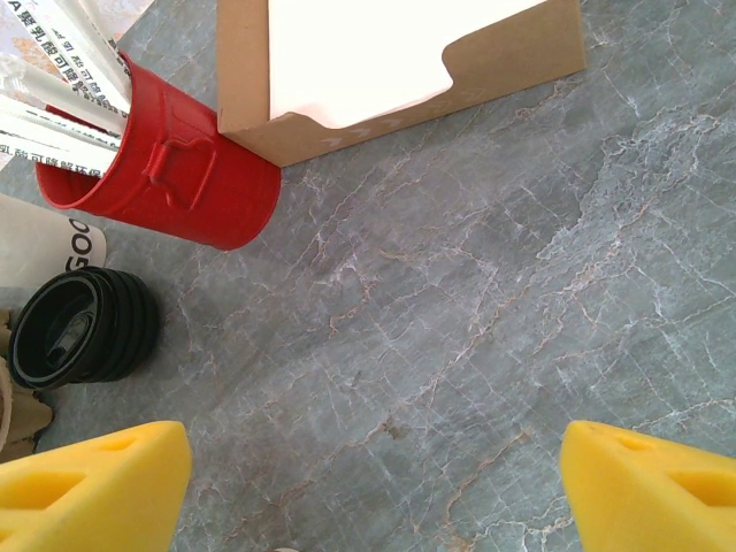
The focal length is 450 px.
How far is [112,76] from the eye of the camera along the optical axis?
0.22 m

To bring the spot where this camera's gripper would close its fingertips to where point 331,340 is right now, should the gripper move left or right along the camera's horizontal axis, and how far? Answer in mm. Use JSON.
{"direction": "left", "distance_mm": 26}

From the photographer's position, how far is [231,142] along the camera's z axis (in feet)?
0.92

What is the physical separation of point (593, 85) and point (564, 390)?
15.3 cm

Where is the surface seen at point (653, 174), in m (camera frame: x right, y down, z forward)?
(0.131, -0.046, 0.207)

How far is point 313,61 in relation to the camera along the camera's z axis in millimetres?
309

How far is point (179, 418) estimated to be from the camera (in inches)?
13.23

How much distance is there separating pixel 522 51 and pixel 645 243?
0.351 ft

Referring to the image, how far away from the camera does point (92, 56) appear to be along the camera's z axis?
20.7 cm

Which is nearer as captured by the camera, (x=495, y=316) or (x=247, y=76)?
(x=495, y=316)

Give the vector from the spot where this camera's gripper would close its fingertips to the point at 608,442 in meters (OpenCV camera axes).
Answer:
(0.041, -0.005, -0.015)

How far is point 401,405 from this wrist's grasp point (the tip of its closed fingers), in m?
0.16

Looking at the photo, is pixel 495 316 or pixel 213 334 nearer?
pixel 495 316

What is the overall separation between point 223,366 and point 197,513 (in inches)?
4.06

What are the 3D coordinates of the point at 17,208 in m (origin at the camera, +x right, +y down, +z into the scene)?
(-0.286, -0.051, 0.358)

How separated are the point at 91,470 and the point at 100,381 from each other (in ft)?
1.05

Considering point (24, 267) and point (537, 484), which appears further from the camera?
point (24, 267)

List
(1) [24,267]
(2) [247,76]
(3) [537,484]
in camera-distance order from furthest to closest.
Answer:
(1) [24,267], (2) [247,76], (3) [537,484]

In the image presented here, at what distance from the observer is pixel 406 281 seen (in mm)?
261

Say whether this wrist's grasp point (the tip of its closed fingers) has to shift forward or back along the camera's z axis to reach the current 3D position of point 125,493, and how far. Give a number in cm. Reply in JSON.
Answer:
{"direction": "back", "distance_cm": 2.2}

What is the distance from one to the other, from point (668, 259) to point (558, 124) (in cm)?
8.6

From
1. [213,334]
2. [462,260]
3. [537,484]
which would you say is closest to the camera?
[537,484]

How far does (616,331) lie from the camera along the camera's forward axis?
205mm

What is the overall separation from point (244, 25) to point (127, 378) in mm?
294

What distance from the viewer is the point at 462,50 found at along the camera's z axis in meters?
0.21

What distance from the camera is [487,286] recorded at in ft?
0.78

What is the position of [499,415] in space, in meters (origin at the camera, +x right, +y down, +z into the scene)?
(0.064, 0.072, 0.224)
